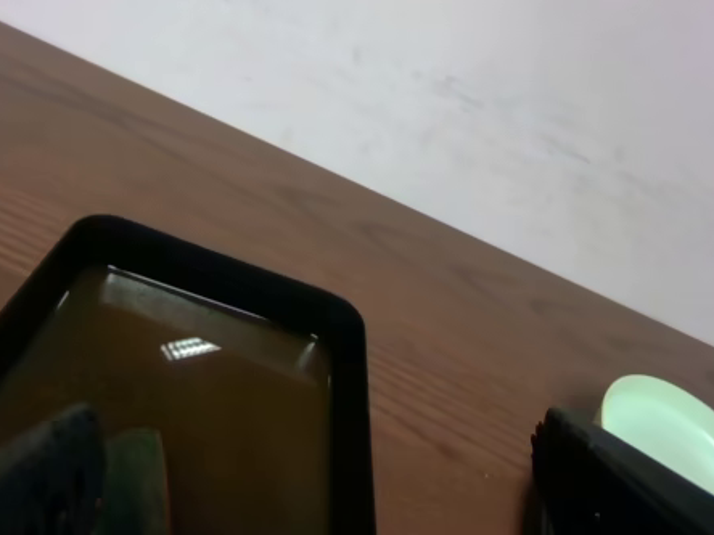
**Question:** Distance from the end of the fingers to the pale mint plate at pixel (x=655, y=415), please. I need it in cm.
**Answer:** 43.0 cm

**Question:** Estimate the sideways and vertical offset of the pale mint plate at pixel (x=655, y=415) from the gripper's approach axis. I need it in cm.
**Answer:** right 26.9 cm / down 23.0 cm

